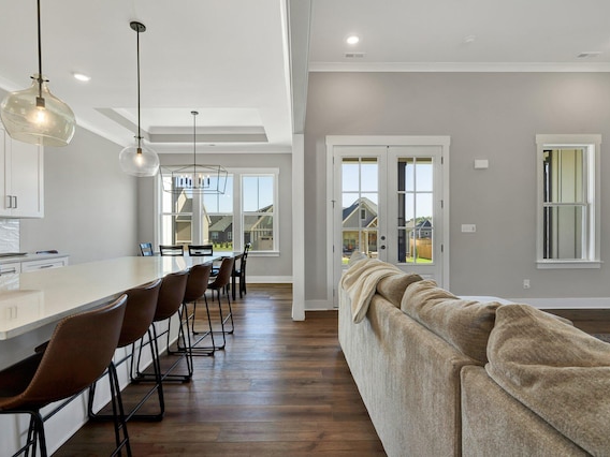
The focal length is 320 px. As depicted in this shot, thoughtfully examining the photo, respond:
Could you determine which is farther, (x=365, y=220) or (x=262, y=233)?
(x=262, y=233)

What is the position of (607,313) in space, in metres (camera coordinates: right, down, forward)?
(3.97, 1.12, 4.24)

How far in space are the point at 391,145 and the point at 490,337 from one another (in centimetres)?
387

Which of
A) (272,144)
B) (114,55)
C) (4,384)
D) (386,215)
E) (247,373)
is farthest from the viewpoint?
(272,144)

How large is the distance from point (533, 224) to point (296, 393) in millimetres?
4141

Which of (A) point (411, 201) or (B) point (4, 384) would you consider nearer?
(B) point (4, 384)

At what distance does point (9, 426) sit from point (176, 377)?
1.14 meters

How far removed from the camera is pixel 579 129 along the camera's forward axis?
4.52m

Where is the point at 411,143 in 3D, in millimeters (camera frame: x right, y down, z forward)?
(1483, -1188, 4431)

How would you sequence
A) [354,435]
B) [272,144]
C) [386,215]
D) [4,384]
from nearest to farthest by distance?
[4,384] → [354,435] → [386,215] → [272,144]

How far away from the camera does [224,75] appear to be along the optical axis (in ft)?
11.3

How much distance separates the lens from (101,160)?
5.56 metres

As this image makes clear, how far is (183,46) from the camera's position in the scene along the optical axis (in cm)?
287

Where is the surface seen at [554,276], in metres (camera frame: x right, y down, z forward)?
(3.52, 0.68, 4.53)

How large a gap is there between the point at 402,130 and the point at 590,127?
2.65 m

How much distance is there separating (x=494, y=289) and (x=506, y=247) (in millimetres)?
610

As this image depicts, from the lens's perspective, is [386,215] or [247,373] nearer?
[247,373]

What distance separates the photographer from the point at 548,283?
14.9 ft

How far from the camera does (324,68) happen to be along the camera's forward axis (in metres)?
4.36

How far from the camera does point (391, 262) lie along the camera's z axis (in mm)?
4441

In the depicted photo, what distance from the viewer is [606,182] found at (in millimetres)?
4509

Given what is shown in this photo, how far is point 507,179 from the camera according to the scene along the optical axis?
449cm

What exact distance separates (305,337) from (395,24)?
3.57 meters
